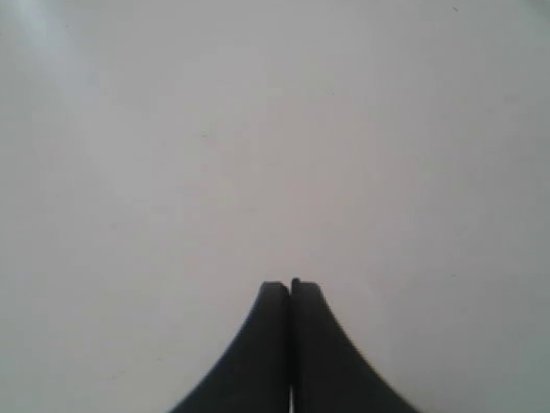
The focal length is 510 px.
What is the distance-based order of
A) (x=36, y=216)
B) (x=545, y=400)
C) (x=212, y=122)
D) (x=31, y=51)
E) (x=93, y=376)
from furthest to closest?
(x=31, y=51)
(x=212, y=122)
(x=36, y=216)
(x=93, y=376)
(x=545, y=400)

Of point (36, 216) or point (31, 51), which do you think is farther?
point (31, 51)

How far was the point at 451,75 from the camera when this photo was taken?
0.33 metres

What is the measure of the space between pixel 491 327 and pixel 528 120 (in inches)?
5.38

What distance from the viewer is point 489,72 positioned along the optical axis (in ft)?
1.07

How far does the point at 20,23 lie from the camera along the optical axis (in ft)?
1.45

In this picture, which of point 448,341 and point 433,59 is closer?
point 448,341

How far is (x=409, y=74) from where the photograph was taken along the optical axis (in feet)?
1.10

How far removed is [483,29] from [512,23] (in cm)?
2.1

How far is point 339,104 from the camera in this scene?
1.070 ft

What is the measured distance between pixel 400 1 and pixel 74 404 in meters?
0.34

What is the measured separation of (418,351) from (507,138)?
0.14 meters

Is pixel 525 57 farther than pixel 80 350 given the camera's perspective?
Yes

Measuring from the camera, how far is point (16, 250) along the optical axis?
0.28m

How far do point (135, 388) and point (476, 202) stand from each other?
18.5 centimetres

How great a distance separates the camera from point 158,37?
403 millimetres

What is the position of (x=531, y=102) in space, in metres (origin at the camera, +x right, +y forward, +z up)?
(0.153, 0.306, 0.062)

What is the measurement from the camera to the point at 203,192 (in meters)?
0.29

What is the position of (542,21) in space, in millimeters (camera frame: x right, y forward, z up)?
(186, 354, 129)

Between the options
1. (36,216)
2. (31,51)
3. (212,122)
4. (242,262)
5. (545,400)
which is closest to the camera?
(545,400)

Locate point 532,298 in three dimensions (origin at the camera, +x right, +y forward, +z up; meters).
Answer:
(0.114, 0.230, -0.040)

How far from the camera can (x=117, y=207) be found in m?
0.29

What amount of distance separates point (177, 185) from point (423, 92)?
0.537ft
